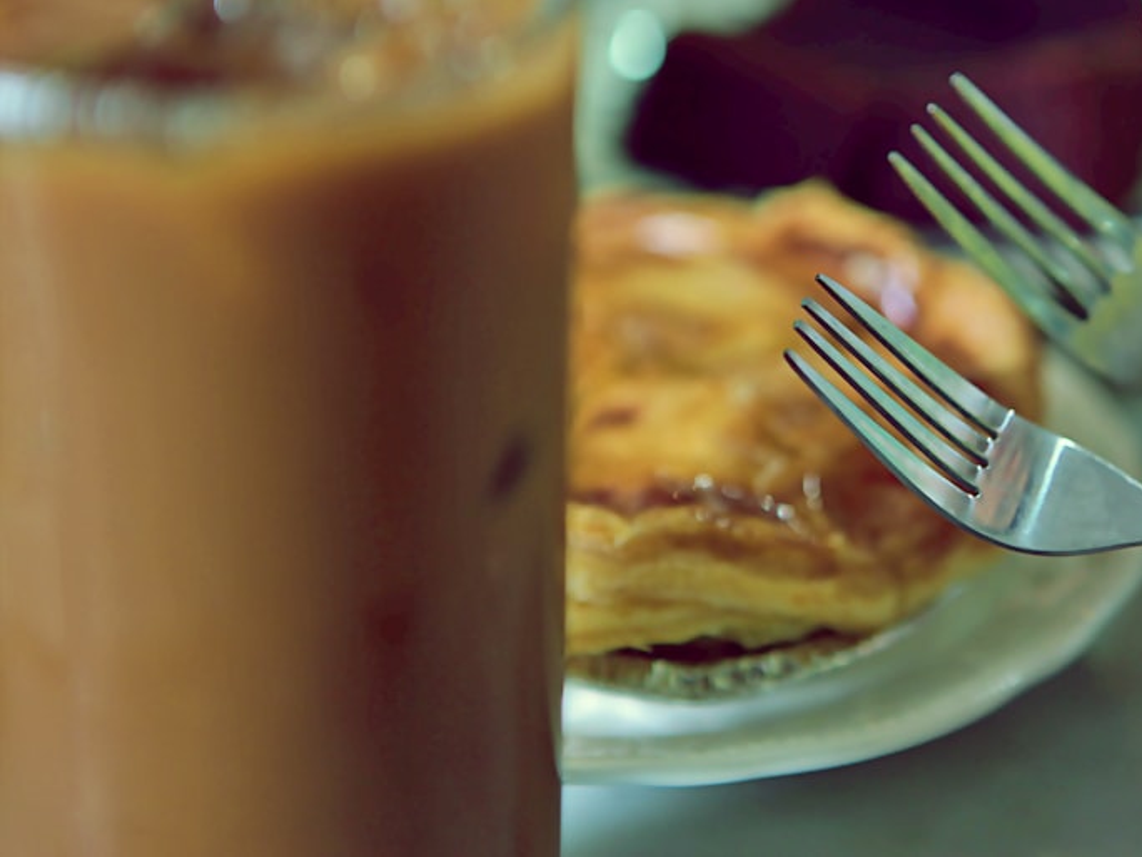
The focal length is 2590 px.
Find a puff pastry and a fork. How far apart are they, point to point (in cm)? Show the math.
Puff pastry: pixel (747, 435), depth ≈ 39.7 cm
Fork: pixel (1020, 461), depth ≈ 35.0 cm
Gap in the image plane ≈ 3.9 cm
Depth gap = 39.7 − 35.0 = 4.7 cm
Distance = √(gap in the image plane² + depth gap²) = √(3.9² + 4.7²) = 6.1 cm
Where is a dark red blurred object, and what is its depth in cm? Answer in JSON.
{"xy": [907, 60], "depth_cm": 55.3}
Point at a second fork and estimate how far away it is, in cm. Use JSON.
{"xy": [1087, 269], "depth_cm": 39.5}
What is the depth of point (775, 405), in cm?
40.6
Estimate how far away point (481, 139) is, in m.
0.286
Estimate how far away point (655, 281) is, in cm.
44.2
